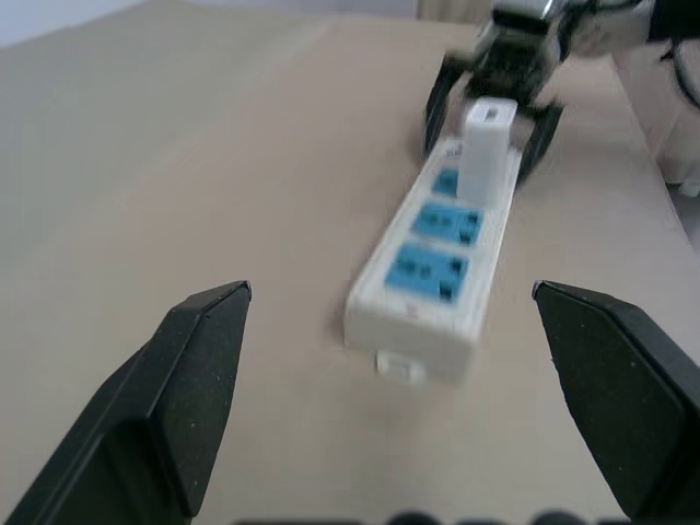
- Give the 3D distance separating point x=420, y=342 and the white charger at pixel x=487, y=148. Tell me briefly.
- From point x=420, y=342 to the white charger at pixel x=487, y=148 it is 10.9 centimetres.
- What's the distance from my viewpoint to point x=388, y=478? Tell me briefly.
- From where the picture was taken, point x=388, y=478 is about 15.6 centimetres away.
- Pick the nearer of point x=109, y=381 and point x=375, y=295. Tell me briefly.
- Of point x=109, y=381 and point x=375, y=295, the one in front from the camera's view is point x=109, y=381.
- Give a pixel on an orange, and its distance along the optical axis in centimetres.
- I can't tell, because I don't see any orange.
